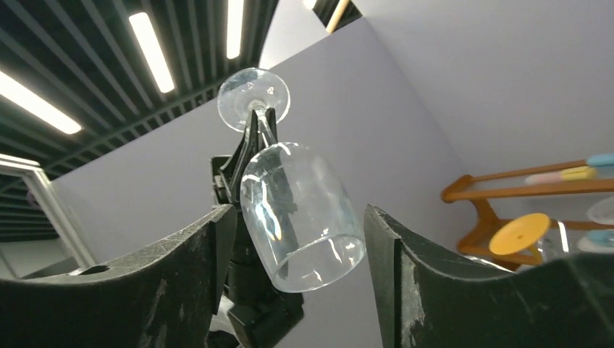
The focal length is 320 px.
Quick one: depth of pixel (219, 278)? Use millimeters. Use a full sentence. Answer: Pixel (219, 278) has a depth from the camera of 119 millimeters.
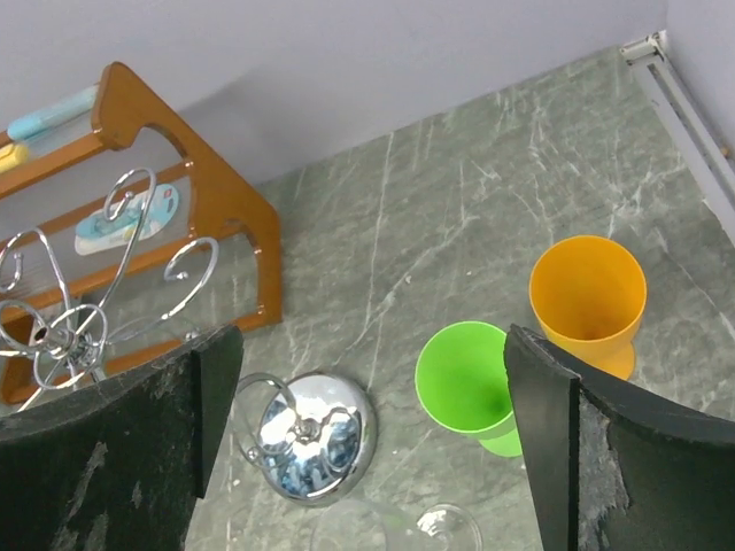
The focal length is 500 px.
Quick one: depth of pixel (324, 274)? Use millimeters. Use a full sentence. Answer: Pixel (324, 274) has a depth from the camera of 677 millimeters.
